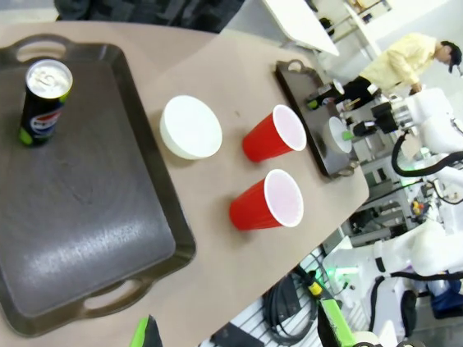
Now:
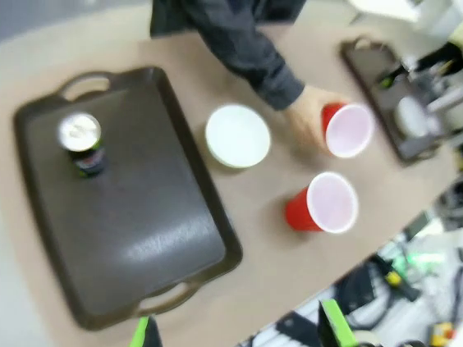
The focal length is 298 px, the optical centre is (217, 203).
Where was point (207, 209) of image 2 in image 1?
[157, 199]
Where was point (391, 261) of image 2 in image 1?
[314, 272]
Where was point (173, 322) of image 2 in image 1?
[121, 326]
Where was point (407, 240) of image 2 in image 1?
[324, 255]
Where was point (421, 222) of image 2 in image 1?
[335, 239]
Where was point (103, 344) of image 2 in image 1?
out of view
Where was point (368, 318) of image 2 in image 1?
[295, 329]
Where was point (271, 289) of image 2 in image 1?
[219, 290]
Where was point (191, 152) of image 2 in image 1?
[144, 136]
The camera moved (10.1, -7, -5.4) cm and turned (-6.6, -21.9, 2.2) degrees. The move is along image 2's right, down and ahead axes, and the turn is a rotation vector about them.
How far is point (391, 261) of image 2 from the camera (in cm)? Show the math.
Match in image 1: (314, 272)
Lens distortion: too large to triangulate
Estimated depth: about 79.1 cm
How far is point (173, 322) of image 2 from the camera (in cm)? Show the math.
Match in image 1: (121, 326)
Lens distortion: too large to triangulate
Estimated depth: about 46.5 cm
